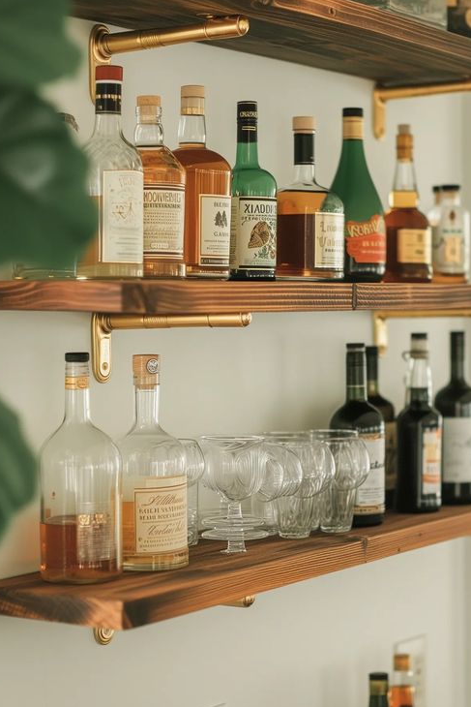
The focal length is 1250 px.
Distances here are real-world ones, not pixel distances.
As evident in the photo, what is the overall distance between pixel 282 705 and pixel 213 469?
488mm

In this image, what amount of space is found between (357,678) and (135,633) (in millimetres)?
535

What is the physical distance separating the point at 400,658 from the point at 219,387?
0.55m

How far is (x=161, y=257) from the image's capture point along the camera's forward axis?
134 centimetres

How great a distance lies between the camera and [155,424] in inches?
56.1

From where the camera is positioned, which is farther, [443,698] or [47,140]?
[443,698]

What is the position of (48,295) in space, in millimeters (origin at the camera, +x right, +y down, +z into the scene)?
(-188, -58, 1263)

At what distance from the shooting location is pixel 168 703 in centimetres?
160

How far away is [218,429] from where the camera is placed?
1.67 m

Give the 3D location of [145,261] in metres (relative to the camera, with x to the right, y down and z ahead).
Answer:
(-0.10, -0.10, 1.34)

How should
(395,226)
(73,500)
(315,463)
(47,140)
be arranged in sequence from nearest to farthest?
1. (47,140)
2. (73,500)
3. (315,463)
4. (395,226)

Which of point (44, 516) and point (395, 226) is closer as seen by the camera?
point (44, 516)

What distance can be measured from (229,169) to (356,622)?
83cm

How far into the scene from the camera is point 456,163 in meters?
2.20

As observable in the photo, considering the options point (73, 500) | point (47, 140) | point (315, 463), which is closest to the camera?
point (47, 140)

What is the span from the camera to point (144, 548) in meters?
1.35

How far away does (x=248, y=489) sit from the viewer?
1.50 meters

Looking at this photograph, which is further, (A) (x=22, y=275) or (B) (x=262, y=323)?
(B) (x=262, y=323)

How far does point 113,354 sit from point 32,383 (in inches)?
5.4

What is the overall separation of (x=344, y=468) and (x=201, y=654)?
311 mm

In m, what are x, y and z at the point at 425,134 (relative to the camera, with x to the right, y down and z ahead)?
(0.32, -0.37, 2.11)

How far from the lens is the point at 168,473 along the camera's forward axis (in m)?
1.40

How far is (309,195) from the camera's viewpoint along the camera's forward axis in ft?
5.18
